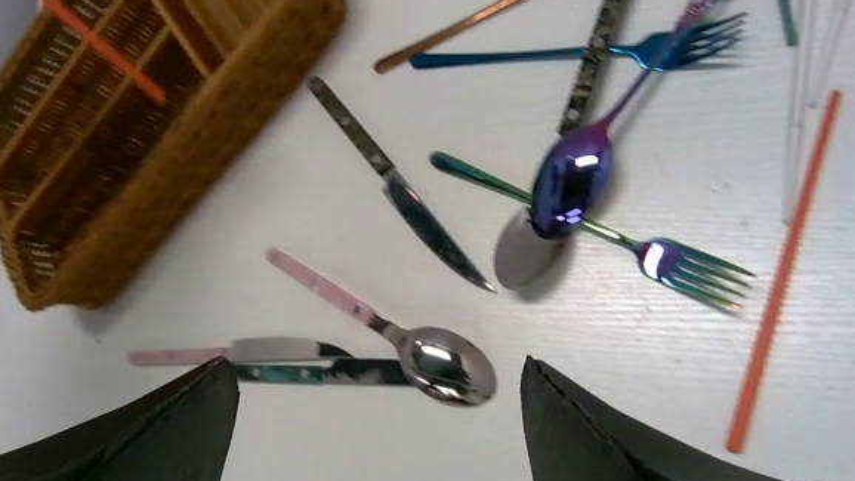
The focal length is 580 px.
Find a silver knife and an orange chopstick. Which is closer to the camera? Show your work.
Silver knife: pixel (397, 190), depth: about 40.5 cm
Orange chopstick: pixel (784, 267), depth: about 28.7 cm
Depths: 28.7 < 40.5
Closer: orange chopstick
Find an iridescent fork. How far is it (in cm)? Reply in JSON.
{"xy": [703, 277], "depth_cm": 30.4}
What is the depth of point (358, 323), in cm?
40.5
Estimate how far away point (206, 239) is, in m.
0.497
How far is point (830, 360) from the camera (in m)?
0.272
